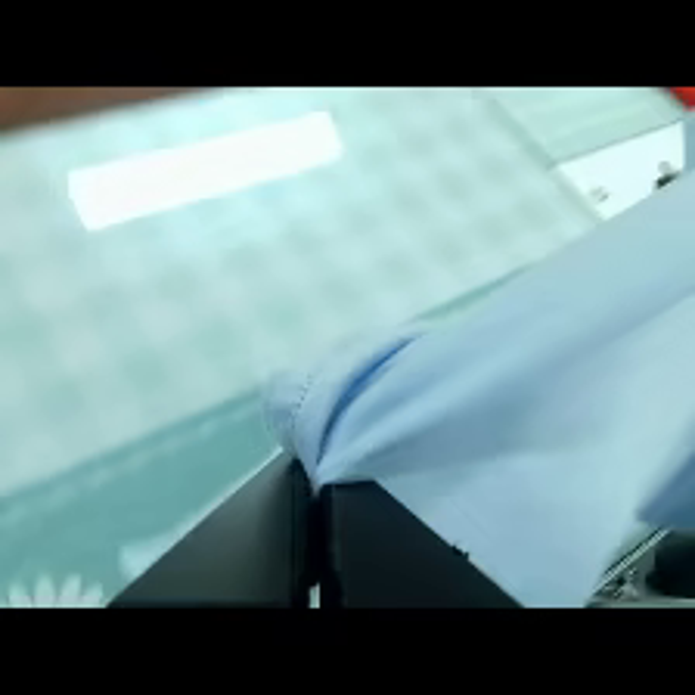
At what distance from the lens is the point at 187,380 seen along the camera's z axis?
671mm

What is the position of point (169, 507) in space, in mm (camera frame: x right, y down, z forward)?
(-127, 121, 611)

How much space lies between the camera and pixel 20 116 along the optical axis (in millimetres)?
748

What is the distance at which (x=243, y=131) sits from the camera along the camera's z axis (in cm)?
82.8

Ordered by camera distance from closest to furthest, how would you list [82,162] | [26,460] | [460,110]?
[26,460] < [82,162] < [460,110]

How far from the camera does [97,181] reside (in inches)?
29.22

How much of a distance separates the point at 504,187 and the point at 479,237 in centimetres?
9.5

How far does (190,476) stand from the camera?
0.630 m

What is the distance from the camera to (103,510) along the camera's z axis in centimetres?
59.4

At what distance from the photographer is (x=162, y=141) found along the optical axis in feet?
2.588

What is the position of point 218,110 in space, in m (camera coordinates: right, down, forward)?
(-0.118, -0.279, 0.833)

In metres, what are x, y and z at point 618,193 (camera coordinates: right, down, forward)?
(0.382, -0.215, 0.965)

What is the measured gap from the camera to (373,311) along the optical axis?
2.510ft

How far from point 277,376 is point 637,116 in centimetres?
70.5

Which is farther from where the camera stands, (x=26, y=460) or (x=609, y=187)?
(x=609, y=187)

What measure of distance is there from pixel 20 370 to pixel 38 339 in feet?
0.111

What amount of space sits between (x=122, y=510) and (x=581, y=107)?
32.33 inches

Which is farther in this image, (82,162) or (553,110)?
(553,110)

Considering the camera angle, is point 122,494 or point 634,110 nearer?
point 122,494

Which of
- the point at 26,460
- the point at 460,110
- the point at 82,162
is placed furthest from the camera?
the point at 460,110

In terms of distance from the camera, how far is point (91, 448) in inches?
24.21

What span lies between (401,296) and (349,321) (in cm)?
7.1

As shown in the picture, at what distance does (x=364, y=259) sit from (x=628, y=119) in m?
0.515
